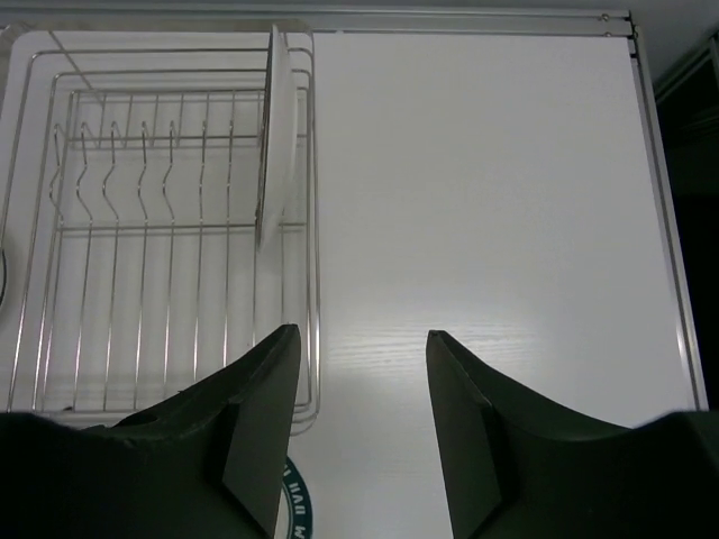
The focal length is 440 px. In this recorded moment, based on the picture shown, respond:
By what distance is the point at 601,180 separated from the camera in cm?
54.2

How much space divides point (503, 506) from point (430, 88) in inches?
22.44

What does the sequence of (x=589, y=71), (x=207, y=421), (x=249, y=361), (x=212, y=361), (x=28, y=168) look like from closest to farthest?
(x=207, y=421), (x=249, y=361), (x=212, y=361), (x=28, y=168), (x=589, y=71)

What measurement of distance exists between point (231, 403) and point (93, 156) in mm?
560

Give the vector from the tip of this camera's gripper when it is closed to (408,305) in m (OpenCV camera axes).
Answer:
(0.048, 0.013, 0.350)

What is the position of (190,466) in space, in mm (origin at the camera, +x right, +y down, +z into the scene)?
(-24, 26, 58)

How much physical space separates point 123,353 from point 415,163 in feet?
1.300

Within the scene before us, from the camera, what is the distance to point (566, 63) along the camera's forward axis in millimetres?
578

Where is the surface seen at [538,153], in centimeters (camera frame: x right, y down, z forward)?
(21.3, -15.1, 54.7)

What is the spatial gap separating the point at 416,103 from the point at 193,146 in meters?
0.279

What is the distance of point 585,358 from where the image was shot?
19.41 inches

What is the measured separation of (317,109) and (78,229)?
0.314 metres

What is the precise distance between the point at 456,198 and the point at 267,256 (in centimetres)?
23.3

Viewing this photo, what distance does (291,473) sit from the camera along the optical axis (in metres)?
0.454

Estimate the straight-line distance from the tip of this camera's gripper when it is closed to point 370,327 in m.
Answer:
0.345

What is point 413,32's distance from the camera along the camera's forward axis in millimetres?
585

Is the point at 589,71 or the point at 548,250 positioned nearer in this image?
the point at 548,250

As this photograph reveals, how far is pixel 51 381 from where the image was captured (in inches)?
18.37

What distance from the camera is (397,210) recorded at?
1.717 ft

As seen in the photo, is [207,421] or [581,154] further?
[581,154]

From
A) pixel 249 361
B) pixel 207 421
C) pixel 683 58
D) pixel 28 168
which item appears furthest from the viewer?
pixel 683 58

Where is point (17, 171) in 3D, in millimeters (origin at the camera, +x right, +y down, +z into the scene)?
(-414, -123, 516)

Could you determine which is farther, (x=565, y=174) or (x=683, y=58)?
(x=683, y=58)

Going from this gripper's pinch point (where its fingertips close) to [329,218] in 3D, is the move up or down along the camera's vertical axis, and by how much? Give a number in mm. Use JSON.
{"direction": "up", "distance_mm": 88}

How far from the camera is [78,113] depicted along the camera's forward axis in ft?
1.756

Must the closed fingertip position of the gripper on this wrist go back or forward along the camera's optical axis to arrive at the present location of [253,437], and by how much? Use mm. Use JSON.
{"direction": "back", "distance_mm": 59}

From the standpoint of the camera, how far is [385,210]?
20.58 inches
